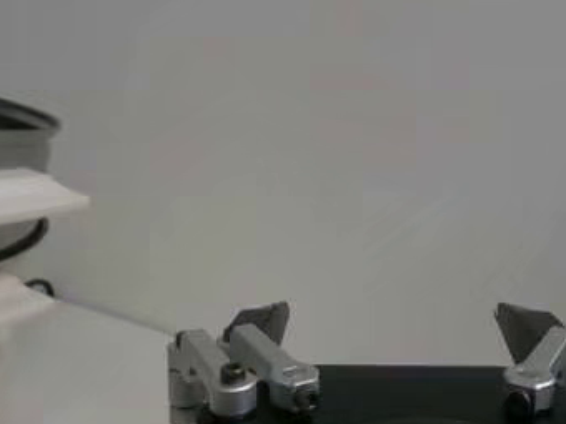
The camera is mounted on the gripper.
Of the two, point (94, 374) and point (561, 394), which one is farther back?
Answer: point (94, 374)
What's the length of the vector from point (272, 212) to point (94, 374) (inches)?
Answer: 8.5
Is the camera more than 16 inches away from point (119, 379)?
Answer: yes
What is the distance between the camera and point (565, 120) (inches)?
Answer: 18.0
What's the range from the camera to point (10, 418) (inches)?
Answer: 17.5
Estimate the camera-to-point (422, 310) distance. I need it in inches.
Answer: 20.7
